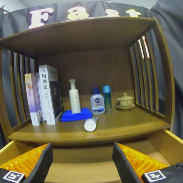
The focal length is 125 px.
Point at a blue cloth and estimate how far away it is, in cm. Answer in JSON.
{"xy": [76, 115], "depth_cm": 51.8}
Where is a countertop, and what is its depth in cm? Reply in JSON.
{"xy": [127, 124], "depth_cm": 39.6}
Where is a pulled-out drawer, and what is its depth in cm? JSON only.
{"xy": [81, 173], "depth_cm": 29.7}
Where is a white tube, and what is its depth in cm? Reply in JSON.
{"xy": [90, 124], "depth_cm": 37.6}
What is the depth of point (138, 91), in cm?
60.8
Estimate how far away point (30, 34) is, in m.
0.340
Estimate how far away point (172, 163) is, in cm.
23.3
